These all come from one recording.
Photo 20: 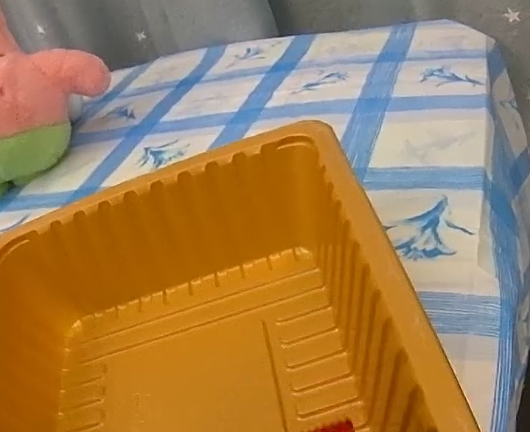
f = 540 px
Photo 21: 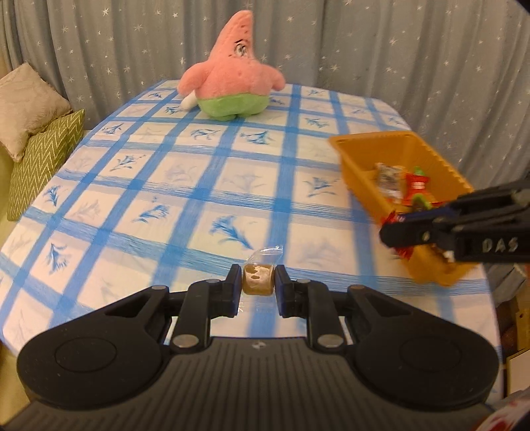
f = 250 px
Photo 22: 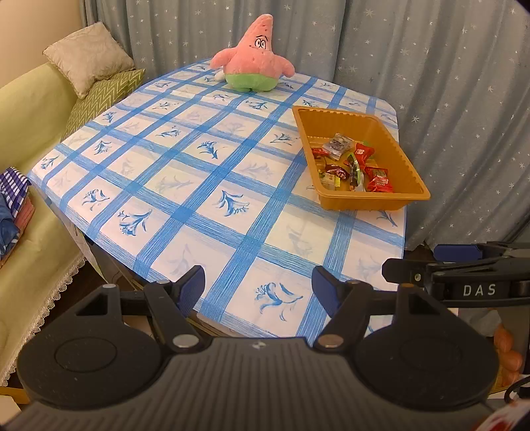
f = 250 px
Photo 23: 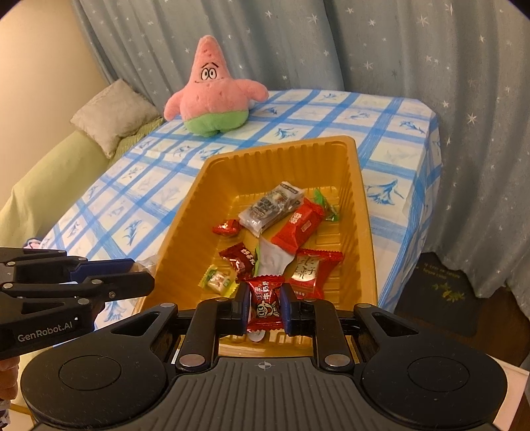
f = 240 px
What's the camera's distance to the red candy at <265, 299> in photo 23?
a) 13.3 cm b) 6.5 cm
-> a) 13.3 cm
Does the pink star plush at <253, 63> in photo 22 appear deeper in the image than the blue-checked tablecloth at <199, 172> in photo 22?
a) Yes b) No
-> a) Yes
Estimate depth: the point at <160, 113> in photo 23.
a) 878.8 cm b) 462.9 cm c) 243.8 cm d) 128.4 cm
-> d) 128.4 cm
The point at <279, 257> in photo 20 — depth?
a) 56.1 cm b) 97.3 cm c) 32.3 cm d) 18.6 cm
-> c) 32.3 cm
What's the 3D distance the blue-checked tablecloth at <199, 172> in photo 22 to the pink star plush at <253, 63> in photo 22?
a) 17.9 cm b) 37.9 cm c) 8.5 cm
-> b) 37.9 cm
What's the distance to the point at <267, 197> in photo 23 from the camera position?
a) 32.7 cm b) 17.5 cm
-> a) 32.7 cm
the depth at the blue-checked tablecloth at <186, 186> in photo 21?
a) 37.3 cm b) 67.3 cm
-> a) 37.3 cm
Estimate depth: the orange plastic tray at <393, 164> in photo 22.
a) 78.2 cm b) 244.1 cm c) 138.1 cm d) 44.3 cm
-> d) 44.3 cm
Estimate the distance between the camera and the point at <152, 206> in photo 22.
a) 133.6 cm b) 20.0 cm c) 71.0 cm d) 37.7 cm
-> d) 37.7 cm
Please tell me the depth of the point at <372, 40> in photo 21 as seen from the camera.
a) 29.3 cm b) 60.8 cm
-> b) 60.8 cm
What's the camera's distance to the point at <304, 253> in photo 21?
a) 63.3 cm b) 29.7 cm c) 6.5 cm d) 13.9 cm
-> b) 29.7 cm
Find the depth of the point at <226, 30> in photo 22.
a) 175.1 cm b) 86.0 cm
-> b) 86.0 cm
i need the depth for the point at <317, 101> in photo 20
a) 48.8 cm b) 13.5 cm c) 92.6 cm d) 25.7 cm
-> a) 48.8 cm
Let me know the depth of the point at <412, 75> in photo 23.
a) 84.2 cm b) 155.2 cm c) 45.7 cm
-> c) 45.7 cm
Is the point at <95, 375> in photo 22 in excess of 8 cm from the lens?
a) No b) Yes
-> a) No
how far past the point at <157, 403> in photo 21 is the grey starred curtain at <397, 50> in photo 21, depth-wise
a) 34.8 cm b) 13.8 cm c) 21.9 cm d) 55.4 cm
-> d) 55.4 cm
